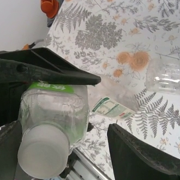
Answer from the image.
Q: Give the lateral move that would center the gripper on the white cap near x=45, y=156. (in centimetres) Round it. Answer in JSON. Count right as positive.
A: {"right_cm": -1}
